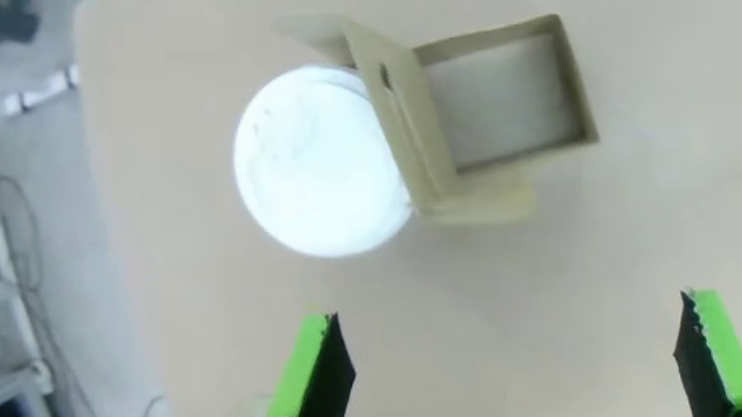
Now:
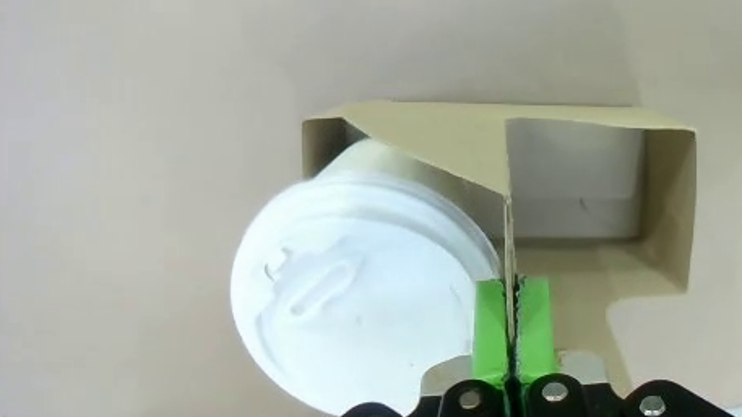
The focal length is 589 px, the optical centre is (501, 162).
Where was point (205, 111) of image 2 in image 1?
[599, 296]
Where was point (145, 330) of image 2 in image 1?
out of view
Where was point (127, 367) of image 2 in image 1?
out of view
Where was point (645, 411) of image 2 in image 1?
on the gripper
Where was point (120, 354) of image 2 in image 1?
out of view
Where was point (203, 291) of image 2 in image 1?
out of view
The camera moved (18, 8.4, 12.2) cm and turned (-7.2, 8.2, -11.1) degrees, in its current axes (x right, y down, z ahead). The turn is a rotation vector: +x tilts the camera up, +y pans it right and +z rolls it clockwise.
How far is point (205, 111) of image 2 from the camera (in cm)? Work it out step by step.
Same point in image 1: (599, 296)
Lens distortion: too large to triangulate
Depth ~ 33.4 cm
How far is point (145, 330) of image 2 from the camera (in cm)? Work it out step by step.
Same point in image 1: out of view, so can't triangulate
Depth ~ 35.7 cm
